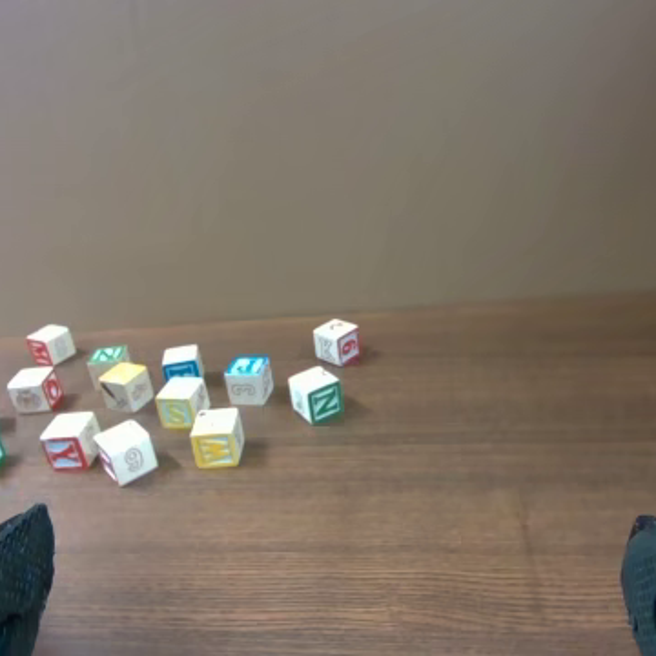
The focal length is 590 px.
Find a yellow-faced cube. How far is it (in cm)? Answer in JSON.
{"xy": [217, 434], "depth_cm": 40.8}
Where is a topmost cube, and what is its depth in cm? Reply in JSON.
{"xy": [338, 336], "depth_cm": 52.5}
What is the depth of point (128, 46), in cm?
54.1
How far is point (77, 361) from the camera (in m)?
0.60
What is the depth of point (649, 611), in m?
0.09
